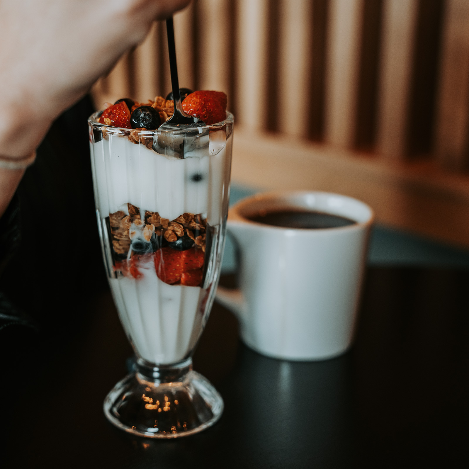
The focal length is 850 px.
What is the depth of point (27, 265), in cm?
73.7
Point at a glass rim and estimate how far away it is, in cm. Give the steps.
Pixel: (151, 132)
Opposite edges: (92, 125), (234, 121)
Size in the image = √((234 - 92)² + (125 - 121)²) = 142 px
Real size ≈ 7.9 cm
Distance = focal length × real size / size in the image = 850 × 7.9 / 142 = 47.3 cm
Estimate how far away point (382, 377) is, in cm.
55.8
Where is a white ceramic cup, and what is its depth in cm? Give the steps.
Pixel: (298, 276)
Opposite edges: (288, 359), (308, 192)
Size in the image = √((308 - 288)² + (359 - 192)²) = 168 px
Real size ≈ 11.4 cm
Distance = focal length × real size / size in the image = 850 × 11.4 / 168 = 57.7 cm
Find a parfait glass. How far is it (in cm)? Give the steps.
Pixel: (163, 263)
Opposite edges: (161, 132), (165, 437)
Size in the image = √((165 - 161)² + (437 - 132)²) = 305 px
Real size ≈ 17.7 cm
Distance = focal length × real size / size in the image = 850 × 17.7 / 305 = 49.3 cm
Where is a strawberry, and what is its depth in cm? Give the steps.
Pixel: (206, 106)
Opposite edges: (182, 102), (226, 109)
Size in the image = √((226 - 182)² + (109 - 102)²) = 45 px
Real size ≈ 2.5 cm
Distance = focal length × real size / size in the image = 850 × 2.5 / 45 = 47.2 cm
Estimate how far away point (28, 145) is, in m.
0.45
